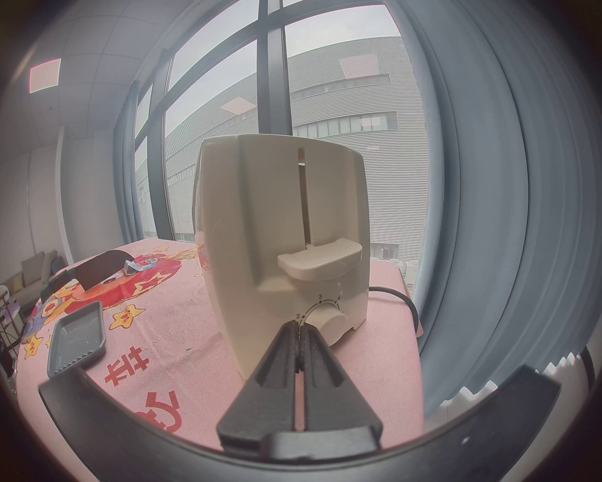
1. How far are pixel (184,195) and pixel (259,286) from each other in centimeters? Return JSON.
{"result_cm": 156}
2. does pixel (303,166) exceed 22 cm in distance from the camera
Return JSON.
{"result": false}
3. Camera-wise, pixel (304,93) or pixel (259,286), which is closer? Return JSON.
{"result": "pixel (259,286)"}
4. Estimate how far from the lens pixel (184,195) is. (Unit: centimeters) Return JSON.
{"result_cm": 121}
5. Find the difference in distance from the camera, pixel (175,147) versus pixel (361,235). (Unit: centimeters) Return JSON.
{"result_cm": 101}
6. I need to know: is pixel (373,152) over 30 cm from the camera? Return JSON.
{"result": true}
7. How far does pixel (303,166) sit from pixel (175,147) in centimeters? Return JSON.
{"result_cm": 174}
